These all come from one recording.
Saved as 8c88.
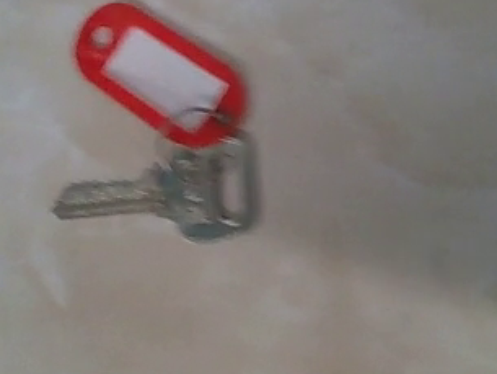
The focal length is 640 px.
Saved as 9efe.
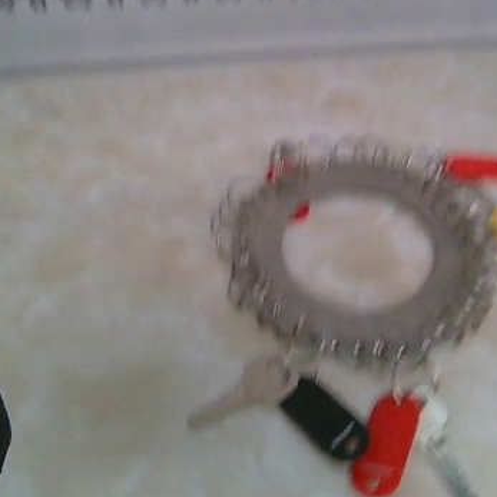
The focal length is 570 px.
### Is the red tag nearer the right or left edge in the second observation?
Right.

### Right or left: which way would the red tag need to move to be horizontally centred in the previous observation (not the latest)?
Right.

